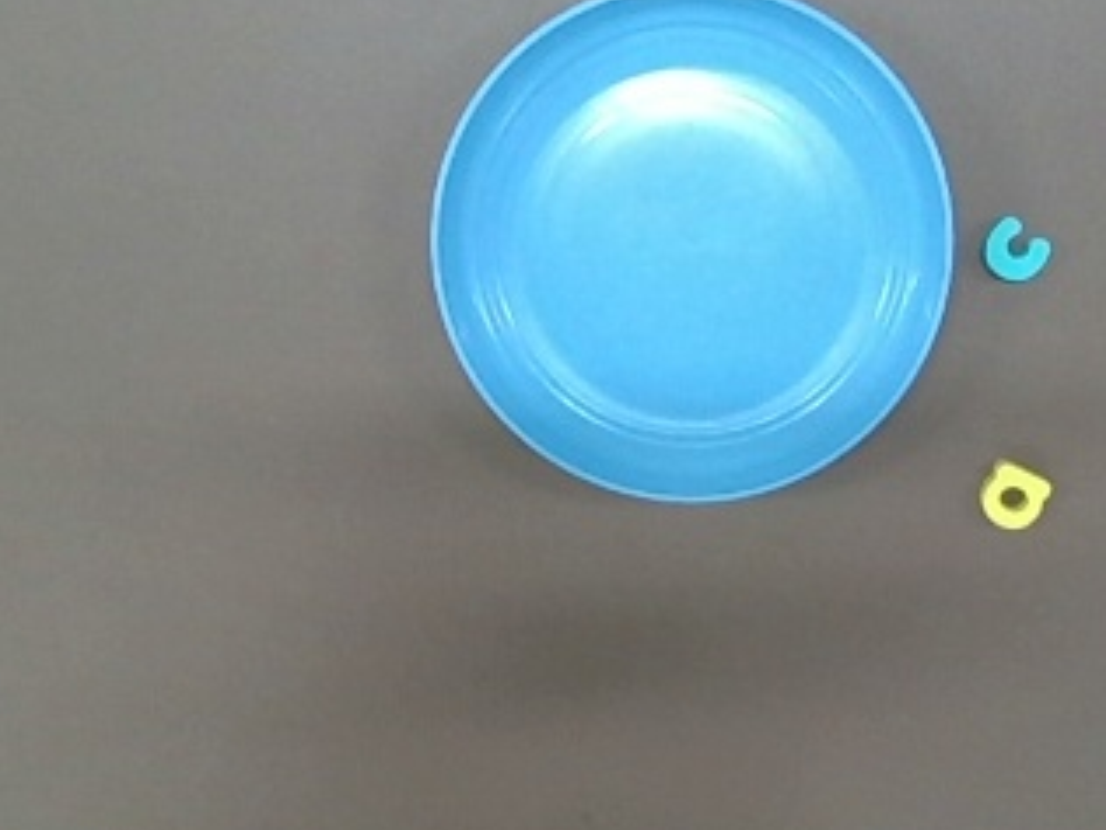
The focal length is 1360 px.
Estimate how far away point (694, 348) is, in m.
0.545
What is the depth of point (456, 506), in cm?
56.9
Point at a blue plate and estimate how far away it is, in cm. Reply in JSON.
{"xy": [694, 243], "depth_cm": 53.6}
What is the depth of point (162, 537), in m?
0.576
